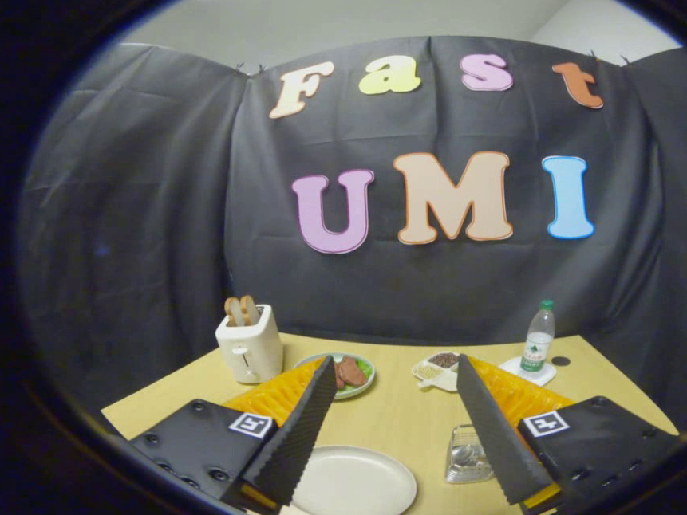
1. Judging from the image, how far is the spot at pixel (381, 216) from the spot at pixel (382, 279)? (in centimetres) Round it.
23 centimetres.
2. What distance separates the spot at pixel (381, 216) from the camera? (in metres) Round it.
0.80 metres.
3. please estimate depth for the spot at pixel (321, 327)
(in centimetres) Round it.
94 centimetres.
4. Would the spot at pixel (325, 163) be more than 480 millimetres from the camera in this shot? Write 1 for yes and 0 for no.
1
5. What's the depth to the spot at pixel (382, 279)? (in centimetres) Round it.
82 centimetres.
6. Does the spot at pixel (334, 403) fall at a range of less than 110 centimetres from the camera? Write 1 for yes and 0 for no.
1
